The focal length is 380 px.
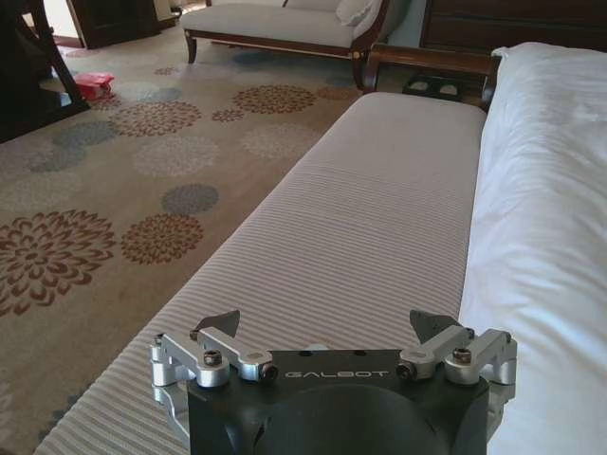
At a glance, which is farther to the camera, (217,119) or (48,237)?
(217,119)

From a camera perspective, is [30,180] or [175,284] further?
[30,180]

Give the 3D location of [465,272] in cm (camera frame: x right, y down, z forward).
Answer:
(29.0, 7.3, 67.8)

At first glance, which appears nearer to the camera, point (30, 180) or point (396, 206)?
point (396, 206)

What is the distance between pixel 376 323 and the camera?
581 millimetres

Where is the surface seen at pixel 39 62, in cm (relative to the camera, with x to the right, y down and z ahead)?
(-187.9, -120.5, 261.4)

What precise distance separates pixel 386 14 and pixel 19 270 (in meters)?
2.48

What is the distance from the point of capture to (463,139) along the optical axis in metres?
1.09

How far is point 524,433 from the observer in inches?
12.30

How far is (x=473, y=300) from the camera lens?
1.737ft

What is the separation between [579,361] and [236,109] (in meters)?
2.42

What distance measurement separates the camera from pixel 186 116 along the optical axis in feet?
7.77

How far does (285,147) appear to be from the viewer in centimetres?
204.7

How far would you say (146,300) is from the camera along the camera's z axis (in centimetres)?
120.8

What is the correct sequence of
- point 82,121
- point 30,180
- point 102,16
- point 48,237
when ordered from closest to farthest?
point 48,237
point 30,180
point 82,121
point 102,16

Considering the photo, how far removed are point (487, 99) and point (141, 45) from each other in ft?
11.87

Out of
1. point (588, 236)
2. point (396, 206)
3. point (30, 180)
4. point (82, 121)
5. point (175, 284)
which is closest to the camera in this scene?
point (588, 236)

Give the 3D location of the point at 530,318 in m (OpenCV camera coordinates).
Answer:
(0.245, 0.093, 0.404)

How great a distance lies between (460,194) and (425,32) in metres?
2.25

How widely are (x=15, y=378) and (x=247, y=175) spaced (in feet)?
3.82

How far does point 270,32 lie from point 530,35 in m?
1.78

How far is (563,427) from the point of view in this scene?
30.1cm

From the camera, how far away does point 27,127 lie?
7.069 feet
